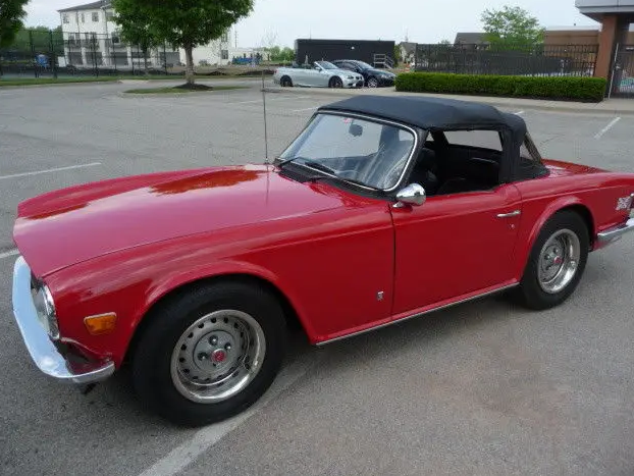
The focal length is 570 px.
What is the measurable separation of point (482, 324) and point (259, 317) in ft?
5.96

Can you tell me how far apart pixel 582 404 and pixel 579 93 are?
19.8 metres

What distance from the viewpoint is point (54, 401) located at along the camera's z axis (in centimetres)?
292

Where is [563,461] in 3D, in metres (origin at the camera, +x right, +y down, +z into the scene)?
(1.10, 1.00, 2.55)

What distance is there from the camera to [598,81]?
19.8 meters

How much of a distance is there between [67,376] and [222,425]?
0.77 meters

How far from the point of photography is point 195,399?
2702 millimetres

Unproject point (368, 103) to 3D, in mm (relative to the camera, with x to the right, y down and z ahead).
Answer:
(346, -904, 3837)

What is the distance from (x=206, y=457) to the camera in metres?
2.54

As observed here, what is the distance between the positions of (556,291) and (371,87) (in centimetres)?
2508

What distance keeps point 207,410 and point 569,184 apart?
285 cm

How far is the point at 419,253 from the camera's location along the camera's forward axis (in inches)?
126

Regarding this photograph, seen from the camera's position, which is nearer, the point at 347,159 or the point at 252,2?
the point at 347,159

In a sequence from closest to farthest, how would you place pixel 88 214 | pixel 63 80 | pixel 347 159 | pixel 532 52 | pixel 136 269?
pixel 136 269 < pixel 88 214 < pixel 347 159 < pixel 532 52 < pixel 63 80

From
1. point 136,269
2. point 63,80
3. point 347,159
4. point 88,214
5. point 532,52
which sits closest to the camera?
point 136,269

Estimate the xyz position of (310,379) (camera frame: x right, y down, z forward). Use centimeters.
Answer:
(-4, 79, 316)

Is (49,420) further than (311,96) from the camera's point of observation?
No

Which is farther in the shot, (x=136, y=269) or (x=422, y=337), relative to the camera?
(x=422, y=337)

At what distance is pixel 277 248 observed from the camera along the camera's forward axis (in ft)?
8.91

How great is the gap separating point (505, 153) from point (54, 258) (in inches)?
109

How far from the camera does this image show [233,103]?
797 inches

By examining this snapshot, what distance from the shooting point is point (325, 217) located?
115 inches

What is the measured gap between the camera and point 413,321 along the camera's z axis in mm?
3891
